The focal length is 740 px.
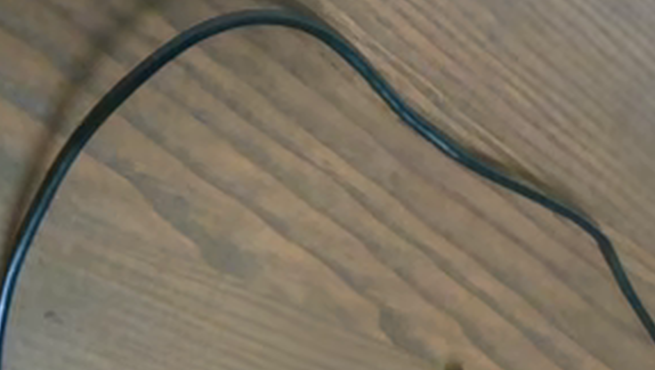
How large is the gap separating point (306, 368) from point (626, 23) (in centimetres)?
20.9

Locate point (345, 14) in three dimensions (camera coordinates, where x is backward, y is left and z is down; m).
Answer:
(-0.268, -0.005, -0.059)

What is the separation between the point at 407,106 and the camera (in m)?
0.286

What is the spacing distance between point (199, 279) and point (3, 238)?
0.216 ft

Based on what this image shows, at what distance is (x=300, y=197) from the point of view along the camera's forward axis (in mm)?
263

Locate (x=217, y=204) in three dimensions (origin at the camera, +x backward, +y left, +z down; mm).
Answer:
(-246, 37, 7)

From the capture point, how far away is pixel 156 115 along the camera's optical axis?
23.1 centimetres

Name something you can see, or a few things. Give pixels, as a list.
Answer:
- black cable (179,44)

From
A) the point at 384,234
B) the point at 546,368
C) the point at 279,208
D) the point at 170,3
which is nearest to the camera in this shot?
the point at 170,3

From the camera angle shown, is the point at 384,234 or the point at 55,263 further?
the point at 384,234

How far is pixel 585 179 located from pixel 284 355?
0.163 meters

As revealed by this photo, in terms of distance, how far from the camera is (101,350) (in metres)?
0.227

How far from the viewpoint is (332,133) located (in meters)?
0.269

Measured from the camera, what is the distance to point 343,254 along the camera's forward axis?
0.276 m

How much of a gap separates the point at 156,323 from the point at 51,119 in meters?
0.073

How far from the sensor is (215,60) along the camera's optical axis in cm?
24.2

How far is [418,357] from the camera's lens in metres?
0.301

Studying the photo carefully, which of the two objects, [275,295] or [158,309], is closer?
[158,309]
